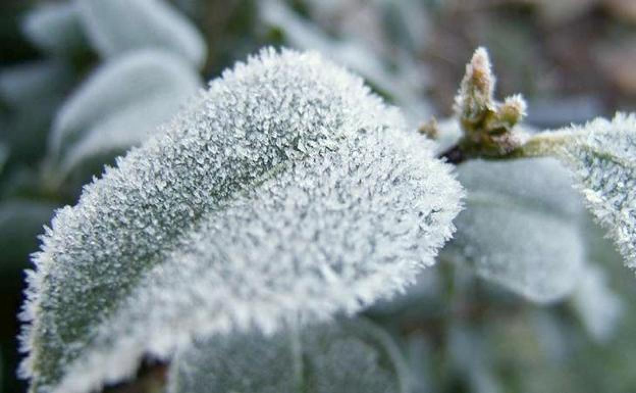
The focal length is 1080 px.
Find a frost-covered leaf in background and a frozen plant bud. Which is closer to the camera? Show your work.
Frost-covered leaf in background: pixel (119, 109), depth ≈ 14.6 cm
Frozen plant bud: pixel (476, 89), depth ≈ 10.6 cm
Depths: 10.6 < 14.6
Answer: frozen plant bud
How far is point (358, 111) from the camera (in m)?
0.100
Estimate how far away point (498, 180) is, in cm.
12.0
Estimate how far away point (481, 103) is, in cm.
10.6
